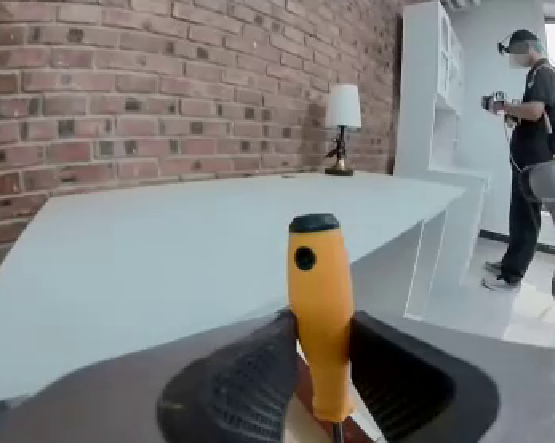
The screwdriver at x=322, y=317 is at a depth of 98 millimetres.
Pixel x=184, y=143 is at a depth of 724 millimetres.
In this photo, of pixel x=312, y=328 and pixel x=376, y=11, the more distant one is pixel x=376, y=11.
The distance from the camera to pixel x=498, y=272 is 1411 millimetres.
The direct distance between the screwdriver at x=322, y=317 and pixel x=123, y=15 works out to 840 millimetres.
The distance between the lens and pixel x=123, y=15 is 485 millimetres.
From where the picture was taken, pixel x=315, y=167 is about 1124 millimetres away.
